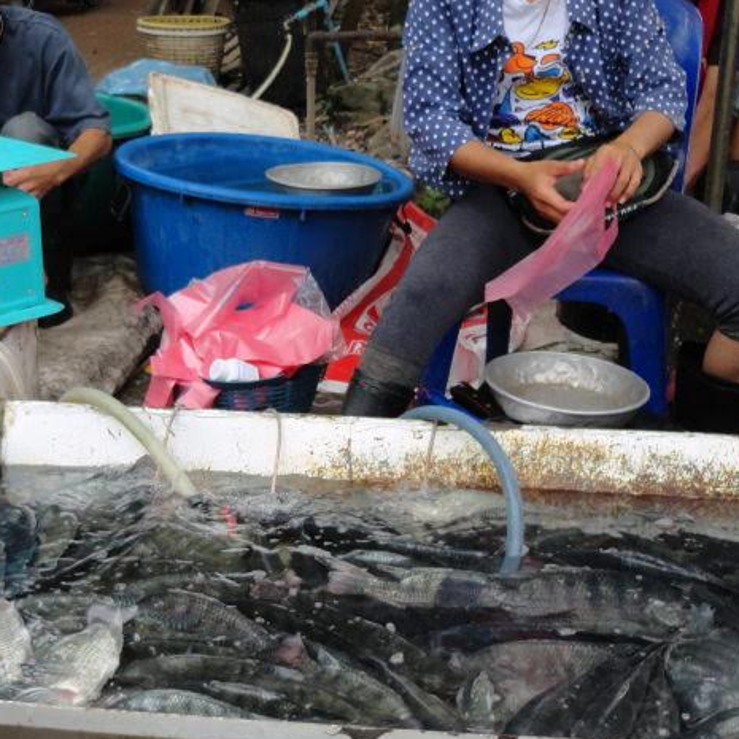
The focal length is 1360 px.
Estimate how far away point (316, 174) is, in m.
3.895
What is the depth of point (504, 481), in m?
2.580
